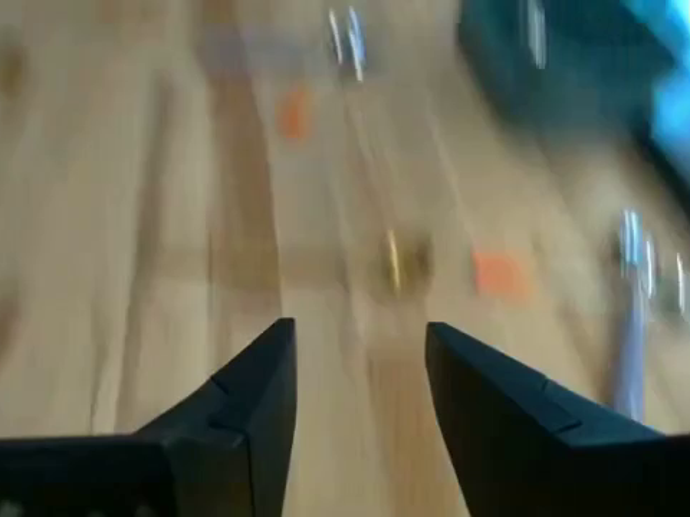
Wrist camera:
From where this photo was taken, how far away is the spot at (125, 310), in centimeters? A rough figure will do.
25 centimeters
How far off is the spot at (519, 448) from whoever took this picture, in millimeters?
67 millimeters
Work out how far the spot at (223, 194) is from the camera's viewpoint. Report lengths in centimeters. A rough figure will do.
31 centimeters
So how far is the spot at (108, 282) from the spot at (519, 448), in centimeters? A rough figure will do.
25 centimeters
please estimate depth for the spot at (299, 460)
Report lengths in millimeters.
229 millimeters
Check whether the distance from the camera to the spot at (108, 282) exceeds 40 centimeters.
No
